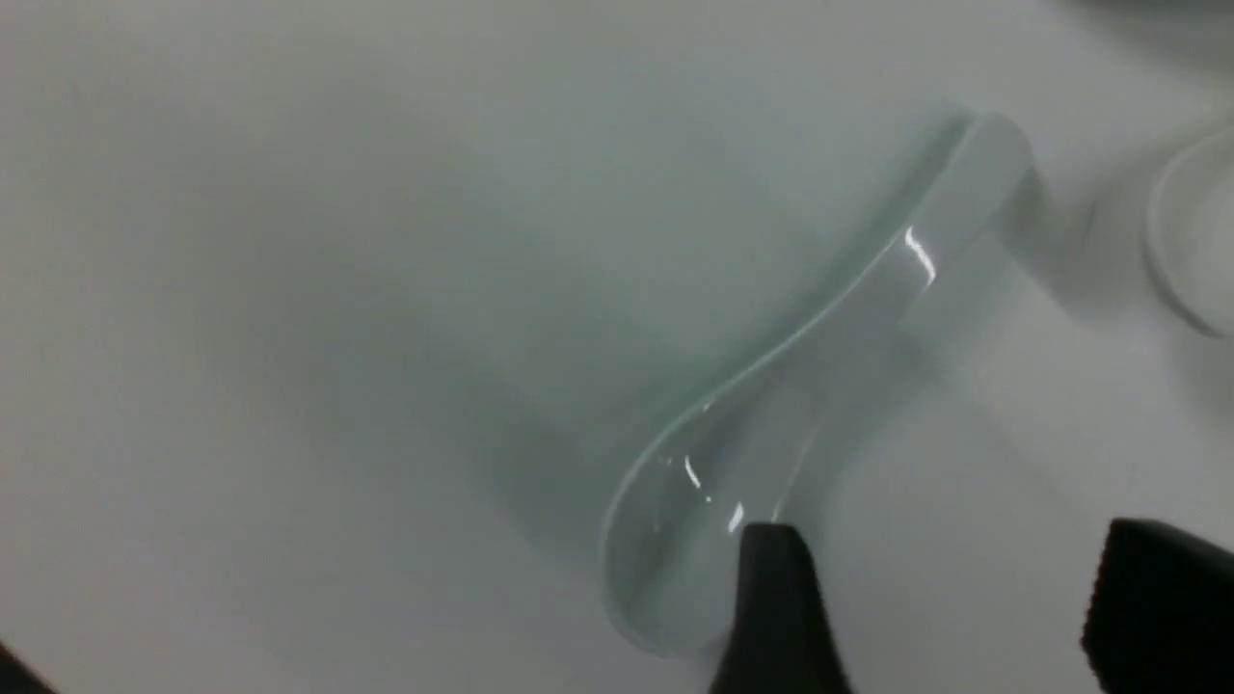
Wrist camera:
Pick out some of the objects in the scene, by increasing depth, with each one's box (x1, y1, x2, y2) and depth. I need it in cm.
white cup: [1143, 127, 1234, 337]; 21.1 cm
white ceramic spoon: [601, 115, 1033, 654]; 21.1 cm

